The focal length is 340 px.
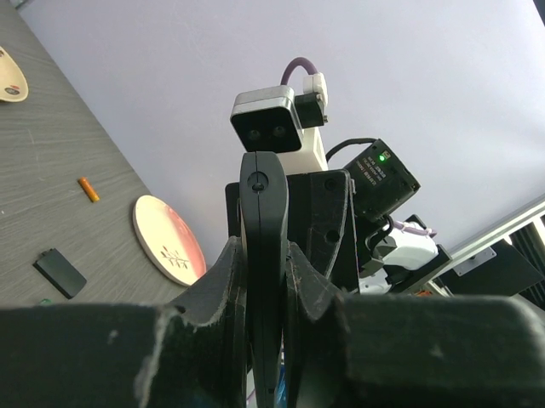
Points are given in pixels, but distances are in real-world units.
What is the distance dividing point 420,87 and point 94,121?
0.709 m

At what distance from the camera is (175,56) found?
0.725m

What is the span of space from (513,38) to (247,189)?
89.0cm

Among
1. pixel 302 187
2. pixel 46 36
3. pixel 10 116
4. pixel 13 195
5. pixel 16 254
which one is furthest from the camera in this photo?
pixel 46 36

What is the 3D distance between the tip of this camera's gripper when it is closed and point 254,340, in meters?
0.049

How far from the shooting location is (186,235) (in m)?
0.750

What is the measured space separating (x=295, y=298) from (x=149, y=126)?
0.754m

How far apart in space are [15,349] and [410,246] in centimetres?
44.4

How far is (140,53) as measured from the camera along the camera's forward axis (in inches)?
28.44

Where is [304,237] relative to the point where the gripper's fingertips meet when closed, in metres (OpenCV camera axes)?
(0.022, 0.001, 0.052)

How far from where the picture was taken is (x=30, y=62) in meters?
0.594

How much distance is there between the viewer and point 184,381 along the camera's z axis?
0.138ft

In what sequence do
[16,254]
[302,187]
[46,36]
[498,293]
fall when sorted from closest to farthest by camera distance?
[302,187]
[16,254]
[46,36]
[498,293]

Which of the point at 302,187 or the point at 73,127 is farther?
the point at 73,127

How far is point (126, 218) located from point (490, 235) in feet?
2.677

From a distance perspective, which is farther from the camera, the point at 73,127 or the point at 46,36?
the point at 46,36

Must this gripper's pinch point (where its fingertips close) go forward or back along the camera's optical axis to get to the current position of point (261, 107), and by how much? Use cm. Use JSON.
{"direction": "forward", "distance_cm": 6.0}

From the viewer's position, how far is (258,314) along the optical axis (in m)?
0.103

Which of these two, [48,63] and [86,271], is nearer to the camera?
[86,271]

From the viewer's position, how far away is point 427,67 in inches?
28.87

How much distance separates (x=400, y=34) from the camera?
0.719 m

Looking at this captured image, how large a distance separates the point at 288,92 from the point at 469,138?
0.717 m

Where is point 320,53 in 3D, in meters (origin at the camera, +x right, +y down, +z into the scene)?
(0.104, -0.333, 0.728)

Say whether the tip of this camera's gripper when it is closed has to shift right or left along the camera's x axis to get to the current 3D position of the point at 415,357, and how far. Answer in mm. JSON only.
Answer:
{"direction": "right", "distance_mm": 17}

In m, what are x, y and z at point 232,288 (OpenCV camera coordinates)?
(-0.011, 0.022, 0.089)

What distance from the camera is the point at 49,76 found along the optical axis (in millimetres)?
627

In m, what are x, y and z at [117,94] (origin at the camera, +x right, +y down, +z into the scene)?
(-0.347, -0.247, 0.736)
